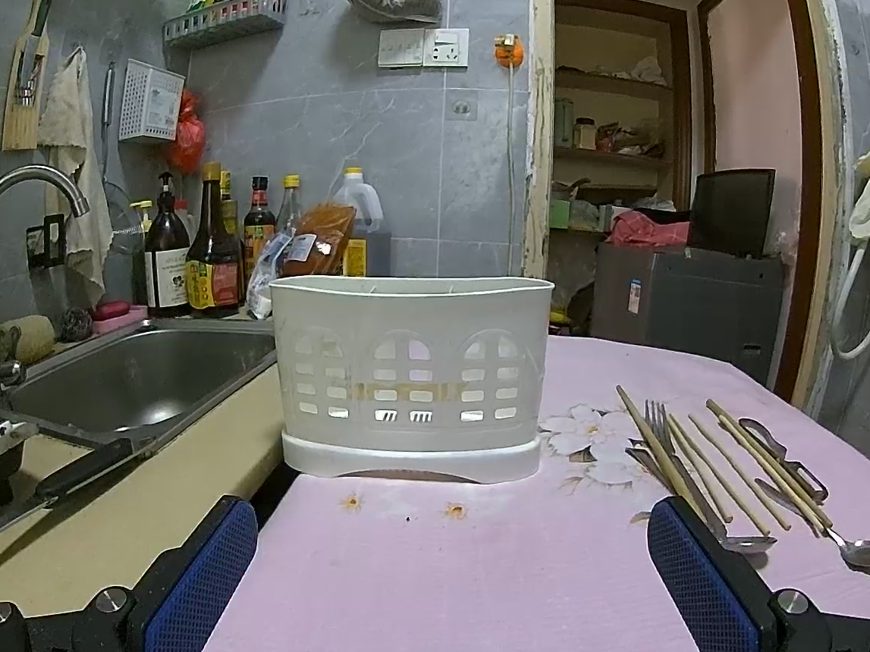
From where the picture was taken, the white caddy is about 281 millimetres away.
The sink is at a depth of 641 millimetres.
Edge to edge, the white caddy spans 178 millimetres.
